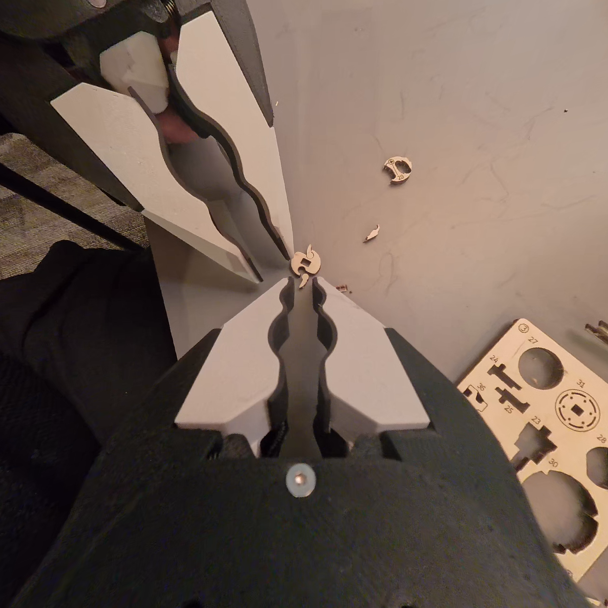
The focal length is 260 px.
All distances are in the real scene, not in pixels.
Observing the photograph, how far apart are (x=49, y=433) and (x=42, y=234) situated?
1243 mm

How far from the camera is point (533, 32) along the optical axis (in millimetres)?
179

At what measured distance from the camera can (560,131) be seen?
0.164 m

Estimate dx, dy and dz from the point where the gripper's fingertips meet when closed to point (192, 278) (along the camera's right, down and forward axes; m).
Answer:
(-0.073, -0.002, 0.012)

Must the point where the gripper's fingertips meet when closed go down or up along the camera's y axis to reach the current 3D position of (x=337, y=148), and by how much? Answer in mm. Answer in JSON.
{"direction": "up", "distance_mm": 91}

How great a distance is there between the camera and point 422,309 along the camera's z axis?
0.493 ft

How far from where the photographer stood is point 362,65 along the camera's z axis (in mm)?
186

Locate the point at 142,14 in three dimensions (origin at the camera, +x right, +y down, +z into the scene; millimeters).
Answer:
(-56, -102, 90)

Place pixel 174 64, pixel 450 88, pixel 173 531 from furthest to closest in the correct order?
pixel 450 88
pixel 174 64
pixel 173 531

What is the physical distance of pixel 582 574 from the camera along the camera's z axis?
0.117 metres

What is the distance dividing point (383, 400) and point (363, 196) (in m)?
0.138

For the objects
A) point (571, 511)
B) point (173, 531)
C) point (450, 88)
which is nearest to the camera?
point (173, 531)

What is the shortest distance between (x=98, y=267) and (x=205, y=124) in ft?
0.556

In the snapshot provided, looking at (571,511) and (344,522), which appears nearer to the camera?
(344,522)

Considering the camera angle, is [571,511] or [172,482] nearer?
[172,482]

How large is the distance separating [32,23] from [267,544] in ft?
0.493

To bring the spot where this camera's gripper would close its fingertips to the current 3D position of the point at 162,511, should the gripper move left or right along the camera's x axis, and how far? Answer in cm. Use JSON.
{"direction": "left", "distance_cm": 2.5}

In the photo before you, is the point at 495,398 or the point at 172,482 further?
the point at 495,398

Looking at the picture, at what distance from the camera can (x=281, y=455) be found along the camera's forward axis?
0.462 feet

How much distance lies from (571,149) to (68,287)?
1.170 feet

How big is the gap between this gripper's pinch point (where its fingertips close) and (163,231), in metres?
0.103

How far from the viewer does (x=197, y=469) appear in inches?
2.00

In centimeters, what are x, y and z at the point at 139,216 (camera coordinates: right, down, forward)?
(-61.0, -32.6, 94.6)

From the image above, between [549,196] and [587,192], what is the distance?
0.022 meters

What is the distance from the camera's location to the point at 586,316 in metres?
0.143

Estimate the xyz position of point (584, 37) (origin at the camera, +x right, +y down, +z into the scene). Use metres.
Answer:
(0.193, -0.183, 0.176)

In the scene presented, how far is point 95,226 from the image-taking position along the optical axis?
53.7 cm
